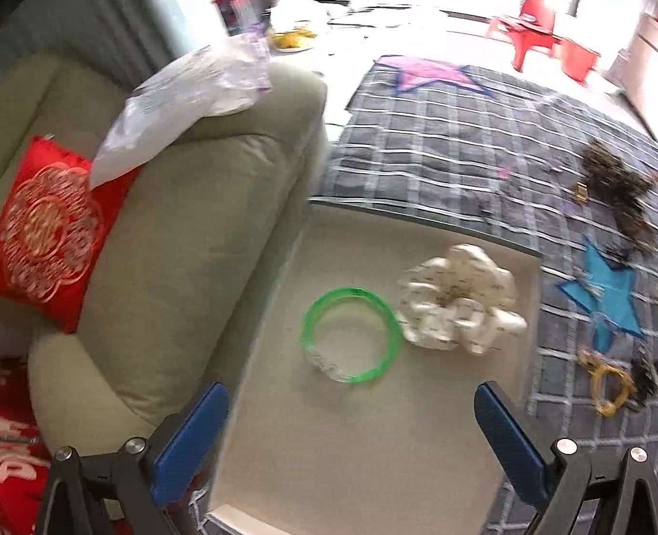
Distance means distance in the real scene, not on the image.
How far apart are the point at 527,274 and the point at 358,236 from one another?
0.499 feet

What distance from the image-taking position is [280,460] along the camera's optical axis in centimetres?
20.2

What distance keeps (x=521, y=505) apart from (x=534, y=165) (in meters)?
0.362

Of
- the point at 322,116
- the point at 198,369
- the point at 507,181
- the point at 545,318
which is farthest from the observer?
the point at 322,116

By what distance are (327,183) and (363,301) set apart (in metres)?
0.138

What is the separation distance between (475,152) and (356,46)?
1792mm

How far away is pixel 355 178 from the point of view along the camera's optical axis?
30.2 cm

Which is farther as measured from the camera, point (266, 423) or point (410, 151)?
point (410, 151)

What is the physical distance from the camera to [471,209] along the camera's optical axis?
265 mm

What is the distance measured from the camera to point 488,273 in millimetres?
187

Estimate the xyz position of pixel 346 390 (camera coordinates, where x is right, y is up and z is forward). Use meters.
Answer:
(0.013, -0.096, 0.217)

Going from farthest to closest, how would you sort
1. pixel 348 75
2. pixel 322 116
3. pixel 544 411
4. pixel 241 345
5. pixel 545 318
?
pixel 348 75, pixel 322 116, pixel 241 345, pixel 545 318, pixel 544 411

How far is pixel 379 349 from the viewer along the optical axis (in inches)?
8.84

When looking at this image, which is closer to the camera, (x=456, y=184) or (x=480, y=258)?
(x=480, y=258)

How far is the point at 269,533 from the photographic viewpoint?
0.550 feet

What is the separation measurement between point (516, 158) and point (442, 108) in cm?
12.3

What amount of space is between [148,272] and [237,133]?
299 millimetres

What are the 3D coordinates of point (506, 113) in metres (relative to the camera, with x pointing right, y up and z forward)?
(0.246, 0.229, 0.326)

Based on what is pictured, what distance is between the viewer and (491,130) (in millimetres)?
313

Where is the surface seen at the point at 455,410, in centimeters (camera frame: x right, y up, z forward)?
(9.6, -10.8, 19.3)

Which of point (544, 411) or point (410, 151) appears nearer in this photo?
point (544, 411)

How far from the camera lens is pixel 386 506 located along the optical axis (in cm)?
17.2

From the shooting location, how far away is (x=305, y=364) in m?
0.231
